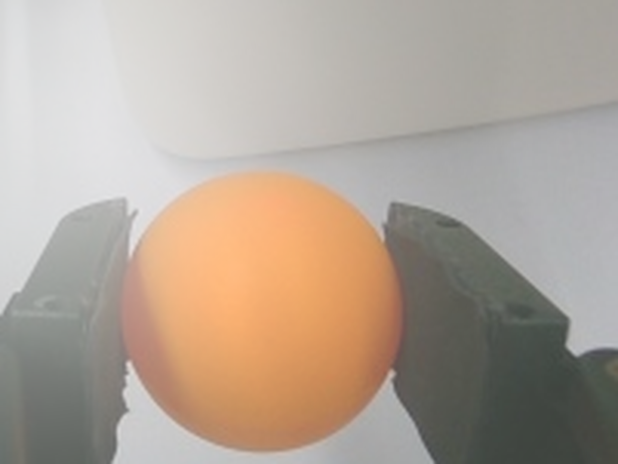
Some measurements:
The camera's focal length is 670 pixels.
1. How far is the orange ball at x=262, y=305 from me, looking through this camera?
around 70 mm
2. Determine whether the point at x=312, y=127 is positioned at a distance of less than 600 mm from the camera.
yes
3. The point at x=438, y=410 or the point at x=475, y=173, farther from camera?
the point at x=475, y=173
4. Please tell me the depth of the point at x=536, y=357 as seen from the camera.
around 74 mm
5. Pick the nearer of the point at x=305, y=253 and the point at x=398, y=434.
the point at x=305, y=253
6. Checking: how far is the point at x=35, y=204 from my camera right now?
around 268 mm
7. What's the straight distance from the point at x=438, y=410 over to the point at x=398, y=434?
around 189 mm
